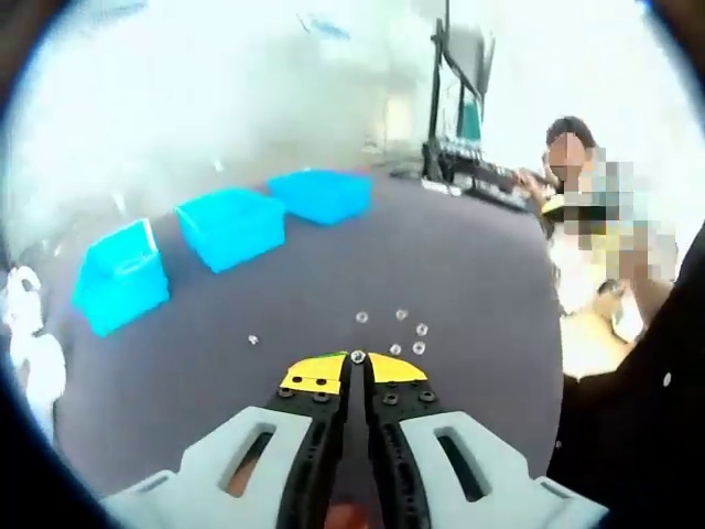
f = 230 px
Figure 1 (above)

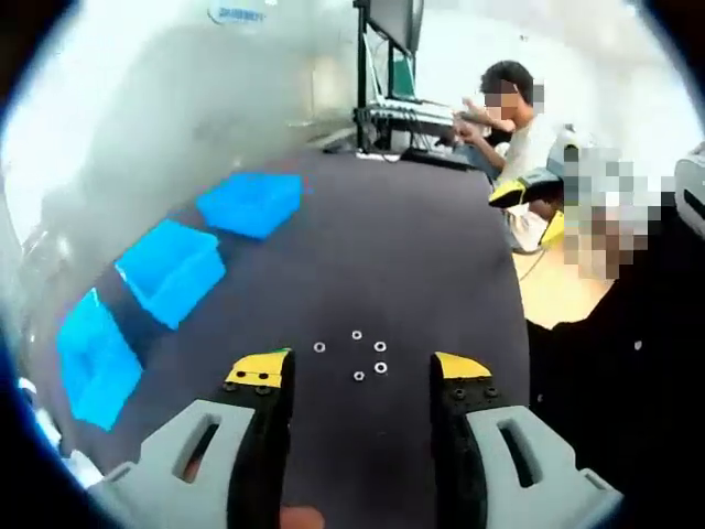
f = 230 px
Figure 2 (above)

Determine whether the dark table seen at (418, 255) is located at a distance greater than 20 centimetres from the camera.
yes
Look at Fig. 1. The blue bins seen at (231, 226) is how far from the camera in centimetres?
It's 22.8 centimetres away.
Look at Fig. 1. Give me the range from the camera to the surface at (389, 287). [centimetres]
Depth: 24.3 centimetres.
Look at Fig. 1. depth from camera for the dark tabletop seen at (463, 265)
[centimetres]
Approximately 28.9 centimetres.
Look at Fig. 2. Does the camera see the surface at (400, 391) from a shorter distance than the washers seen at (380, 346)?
yes
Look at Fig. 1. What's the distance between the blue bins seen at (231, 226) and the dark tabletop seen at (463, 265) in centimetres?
Estimated: 28.7 centimetres.
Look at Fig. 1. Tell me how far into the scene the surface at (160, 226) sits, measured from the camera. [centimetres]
Estimated at 33.4 centimetres.
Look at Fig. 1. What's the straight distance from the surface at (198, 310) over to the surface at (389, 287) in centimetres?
Somewhere around 19.7 centimetres.
